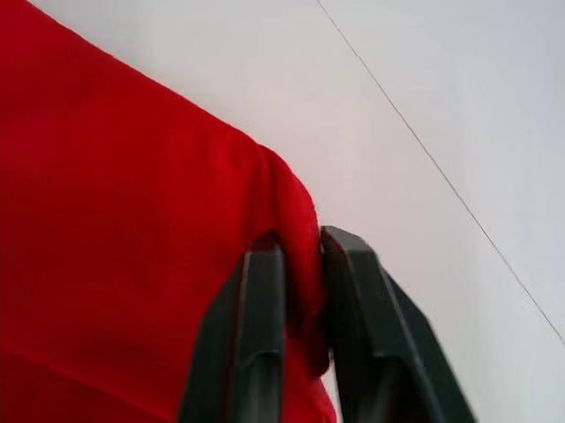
What's the 3D distance the surface at column 307, row 77 to the surface at column 516, row 229? ~5.5 inches
What's the 3D distance the surface at column 259, row 159 to the surface at column 350, row 66? ~3.8 inches
What's the 3D distance the surface at column 477, row 211 to the surface at column 262, row 178? ~5.1 inches
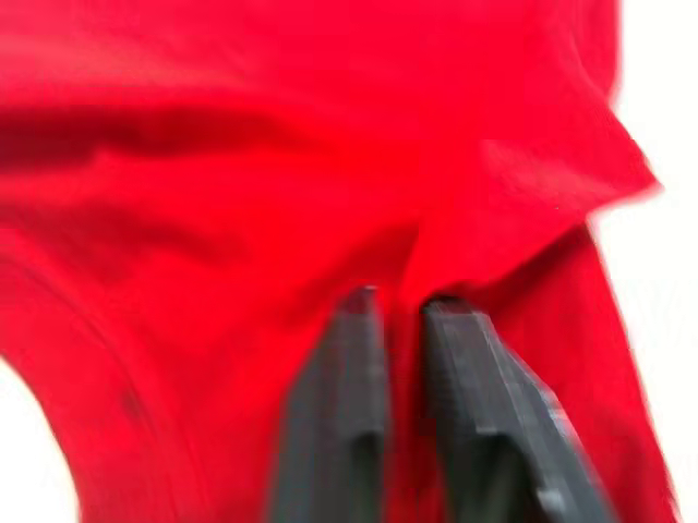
What's the 3D distance the surface at column 690, row 303 to the surface at column 609, row 50? ~3.4 inches
What's the 3D distance the surface at column 192, row 228 to the surface at column 449, row 345? ~3.1 inches
What's the 3D distance the surface at column 362, row 381 to the surface at column 339, row 110? ~3.6 inches
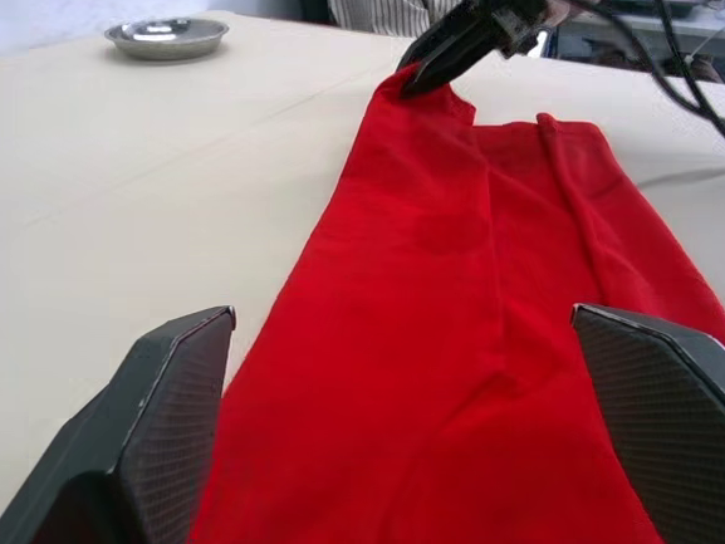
What's the 3D distance the surface at column 258, row 204 to the surface at column 211, row 354? ~8.8 inches
What's the 3D distance the surface at column 545, row 287 to the surface at column 518, row 130? ~7.2 inches
What's the 3D distance the surface at column 476, row 246 to the surface at column 479, row 295? ~1.5 inches
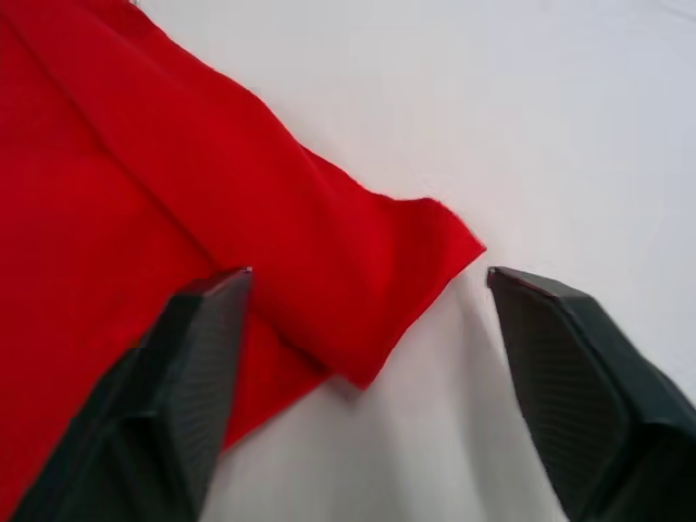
What's the 3D distance the surface at column 493, row 308 to the surface at column 318, row 444? ~2.2 inches
What's the 3D distance the surface at column 293, row 465 to the surface at column 607, row 359? ~2.6 inches
What's the 3D distance the surface at column 59, row 121 to the surface at column 550, row 325? ~6.8 inches
